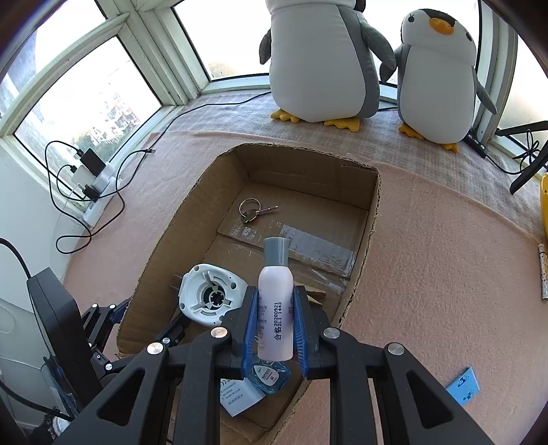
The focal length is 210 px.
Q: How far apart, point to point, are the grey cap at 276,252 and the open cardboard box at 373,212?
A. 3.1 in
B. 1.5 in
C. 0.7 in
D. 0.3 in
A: A. 3.1 in
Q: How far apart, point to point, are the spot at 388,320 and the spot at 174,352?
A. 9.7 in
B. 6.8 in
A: B. 6.8 in
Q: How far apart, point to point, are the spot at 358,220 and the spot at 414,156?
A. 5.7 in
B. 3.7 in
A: A. 5.7 in
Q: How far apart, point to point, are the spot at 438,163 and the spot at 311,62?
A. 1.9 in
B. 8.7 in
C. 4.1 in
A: B. 8.7 in
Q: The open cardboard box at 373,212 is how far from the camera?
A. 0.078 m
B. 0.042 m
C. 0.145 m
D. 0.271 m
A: C. 0.145 m
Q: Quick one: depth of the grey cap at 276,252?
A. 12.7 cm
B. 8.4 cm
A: A. 12.7 cm
